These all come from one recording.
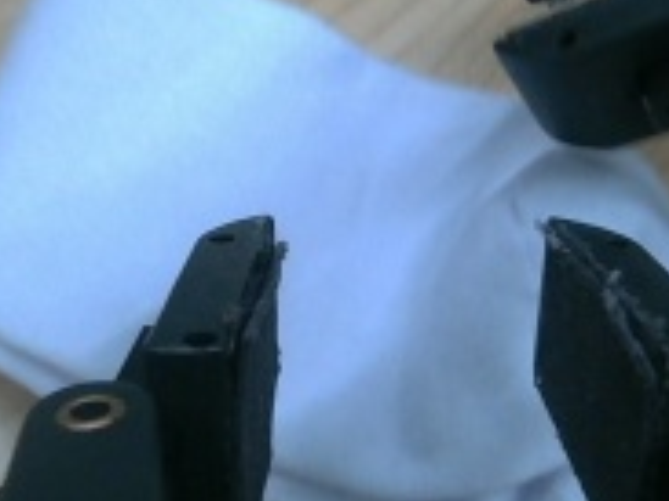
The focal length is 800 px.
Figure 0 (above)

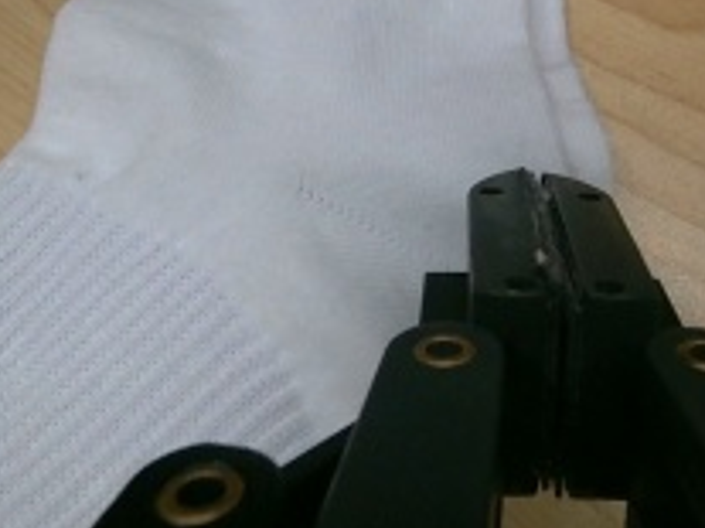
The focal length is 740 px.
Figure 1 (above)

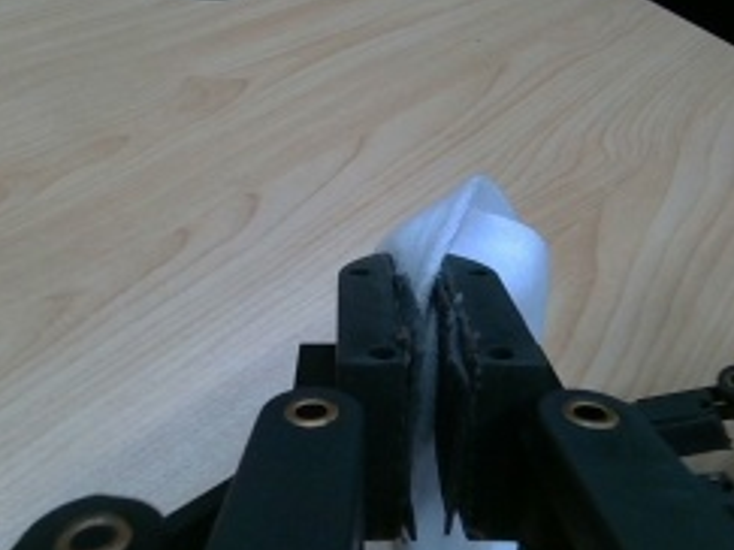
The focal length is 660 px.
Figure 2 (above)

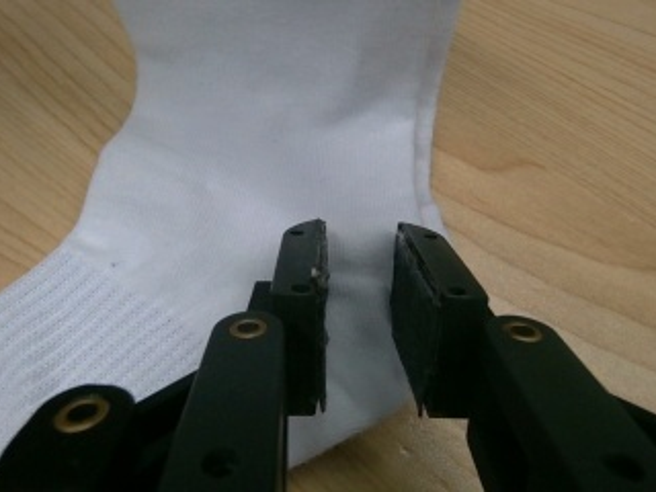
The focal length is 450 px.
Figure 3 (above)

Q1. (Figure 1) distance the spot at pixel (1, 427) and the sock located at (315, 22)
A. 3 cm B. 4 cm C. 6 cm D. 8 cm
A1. D. 8 cm

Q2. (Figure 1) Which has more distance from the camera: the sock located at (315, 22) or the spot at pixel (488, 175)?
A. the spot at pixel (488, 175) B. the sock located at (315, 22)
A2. B. the sock located at (315, 22)

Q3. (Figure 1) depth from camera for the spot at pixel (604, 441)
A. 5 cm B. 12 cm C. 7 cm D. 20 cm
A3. C. 7 cm

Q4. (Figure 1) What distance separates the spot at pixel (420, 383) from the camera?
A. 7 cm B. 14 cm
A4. A. 7 cm

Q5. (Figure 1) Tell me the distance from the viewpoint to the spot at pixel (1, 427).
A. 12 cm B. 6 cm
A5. A. 12 cm

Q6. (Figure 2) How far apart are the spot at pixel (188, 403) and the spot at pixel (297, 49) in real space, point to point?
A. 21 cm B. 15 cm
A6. A. 21 cm

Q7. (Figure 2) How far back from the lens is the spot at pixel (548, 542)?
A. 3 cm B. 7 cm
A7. B. 7 cm

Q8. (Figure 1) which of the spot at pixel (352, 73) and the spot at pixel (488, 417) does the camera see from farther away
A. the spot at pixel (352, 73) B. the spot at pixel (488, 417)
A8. A. the spot at pixel (352, 73)

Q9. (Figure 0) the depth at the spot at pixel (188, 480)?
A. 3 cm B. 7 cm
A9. B. 7 cm

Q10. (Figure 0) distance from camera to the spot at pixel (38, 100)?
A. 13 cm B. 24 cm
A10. A. 13 cm

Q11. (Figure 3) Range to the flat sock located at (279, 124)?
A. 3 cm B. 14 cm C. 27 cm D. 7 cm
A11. B. 14 cm

